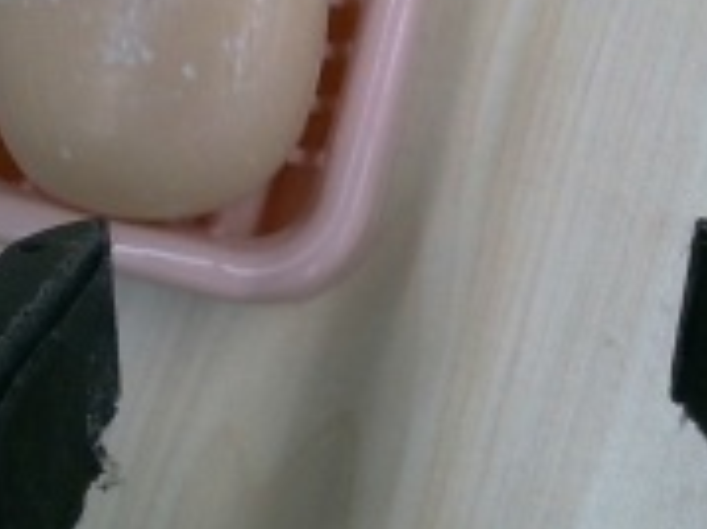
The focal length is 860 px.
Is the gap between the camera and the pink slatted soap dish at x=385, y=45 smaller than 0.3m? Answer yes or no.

yes

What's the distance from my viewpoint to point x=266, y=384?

0.170m

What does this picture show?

It shows a close-up of a peach-colored, soap-like object in a pink plastic tray on a light wood-grain surface, with black gripper fingers on either side.

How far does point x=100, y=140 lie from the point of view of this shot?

0.128m

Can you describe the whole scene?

A smooth, peach-colored object that looks like a bar of soap sits in a pink plastic tray with rounded edges and openings in its base, partly cut off at the upper left. The tray rests on a pale surface with a wood-grain pattern. Dark gripper fingers come into view at the left and right edges.

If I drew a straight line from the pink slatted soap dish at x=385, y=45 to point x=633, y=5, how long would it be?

0.062m

